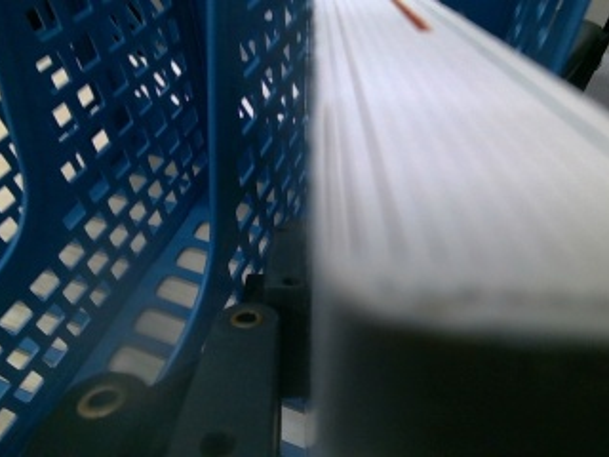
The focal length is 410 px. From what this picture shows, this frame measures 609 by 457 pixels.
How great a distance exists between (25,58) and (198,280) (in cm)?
15.0

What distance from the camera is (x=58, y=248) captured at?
7.24 inches

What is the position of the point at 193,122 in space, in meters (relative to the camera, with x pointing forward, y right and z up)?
(0.266, -0.072, 0.068)

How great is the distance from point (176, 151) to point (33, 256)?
10.8 cm

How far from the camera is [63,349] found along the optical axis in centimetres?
21.2

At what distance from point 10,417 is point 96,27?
0.184 m

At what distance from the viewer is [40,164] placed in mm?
162

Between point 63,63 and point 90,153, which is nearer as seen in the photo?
point 63,63

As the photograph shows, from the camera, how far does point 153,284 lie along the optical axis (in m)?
0.254

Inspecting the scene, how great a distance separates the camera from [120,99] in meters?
0.197

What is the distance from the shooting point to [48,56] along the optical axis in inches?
6.11

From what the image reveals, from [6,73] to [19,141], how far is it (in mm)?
24

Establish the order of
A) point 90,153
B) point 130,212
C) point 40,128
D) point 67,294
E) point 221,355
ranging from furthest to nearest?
point 130,212 → point 67,294 → point 90,153 → point 40,128 → point 221,355

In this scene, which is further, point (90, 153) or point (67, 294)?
point (67, 294)

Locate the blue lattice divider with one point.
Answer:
(261, 124)

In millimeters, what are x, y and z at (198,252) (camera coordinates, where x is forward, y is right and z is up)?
(273, -70, -16)

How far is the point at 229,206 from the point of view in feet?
0.459

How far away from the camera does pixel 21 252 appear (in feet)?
0.542
